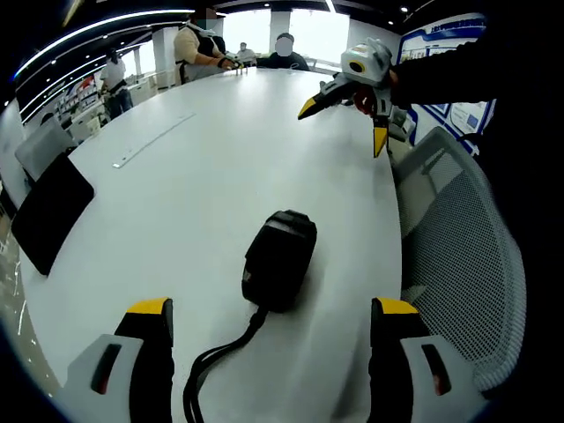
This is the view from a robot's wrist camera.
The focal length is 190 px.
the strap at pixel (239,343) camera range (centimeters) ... 15
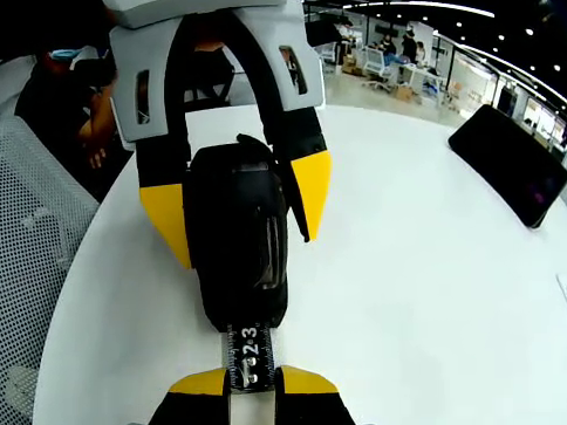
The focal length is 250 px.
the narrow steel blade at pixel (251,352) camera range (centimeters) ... 11
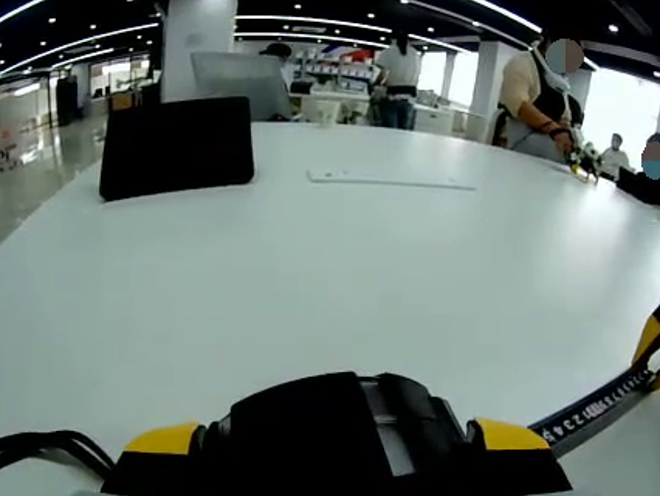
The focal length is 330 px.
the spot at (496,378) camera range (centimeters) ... 19
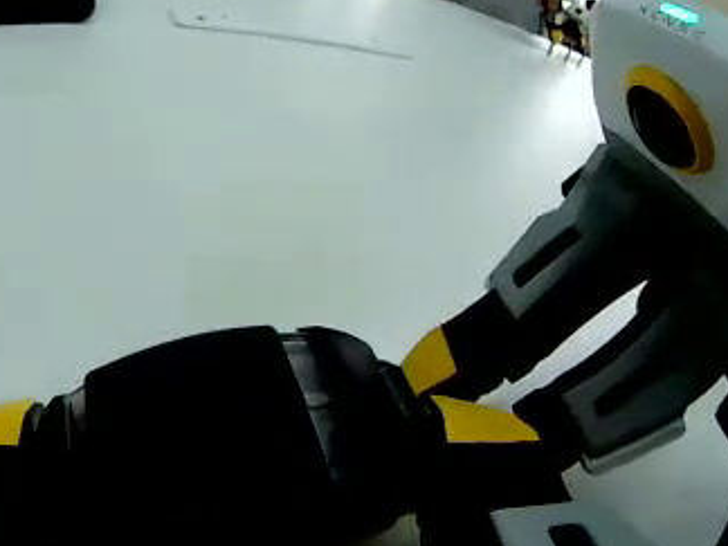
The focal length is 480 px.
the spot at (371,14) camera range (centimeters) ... 70
